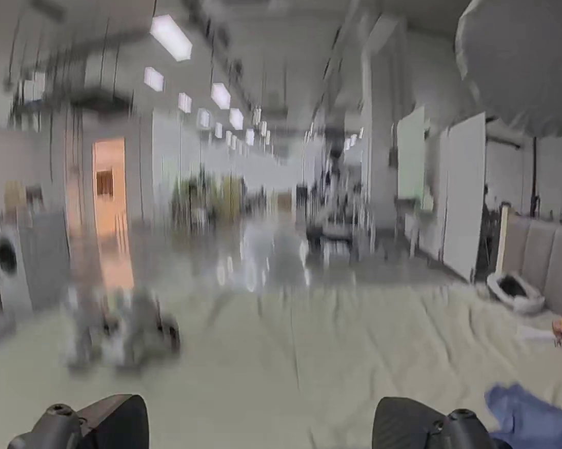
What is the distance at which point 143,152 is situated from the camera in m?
6.785

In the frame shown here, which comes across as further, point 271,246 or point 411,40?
point 411,40

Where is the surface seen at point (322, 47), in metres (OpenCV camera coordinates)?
(1.128, -4.664, 6.813)

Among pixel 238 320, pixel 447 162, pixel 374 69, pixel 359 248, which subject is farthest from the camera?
pixel 374 69

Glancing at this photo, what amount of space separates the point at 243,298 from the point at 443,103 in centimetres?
751.6

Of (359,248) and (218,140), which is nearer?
(359,248)

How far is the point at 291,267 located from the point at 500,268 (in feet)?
8.548

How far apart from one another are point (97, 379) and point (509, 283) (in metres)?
1.498

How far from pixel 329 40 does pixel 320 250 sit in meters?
5.693

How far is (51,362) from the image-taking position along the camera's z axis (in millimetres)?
536

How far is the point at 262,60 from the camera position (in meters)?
7.126

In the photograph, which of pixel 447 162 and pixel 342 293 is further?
pixel 447 162

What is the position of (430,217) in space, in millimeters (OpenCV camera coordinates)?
(2235, -164, 4041)

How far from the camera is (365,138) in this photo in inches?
242.83

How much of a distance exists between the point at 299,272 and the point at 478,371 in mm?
2844

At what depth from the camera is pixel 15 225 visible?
1.690 meters

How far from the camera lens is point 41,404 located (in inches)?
15.03

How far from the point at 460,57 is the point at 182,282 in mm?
3046

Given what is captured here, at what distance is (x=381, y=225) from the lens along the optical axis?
18.661ft

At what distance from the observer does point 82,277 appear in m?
2.999

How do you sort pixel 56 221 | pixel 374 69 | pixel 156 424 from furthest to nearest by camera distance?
1. pixel 374 69
2. pixel 56 221
3. pixel 156 424

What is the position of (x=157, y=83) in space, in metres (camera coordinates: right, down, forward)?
(-3.269, -3.976, 7.020)

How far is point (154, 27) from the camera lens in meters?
3.545
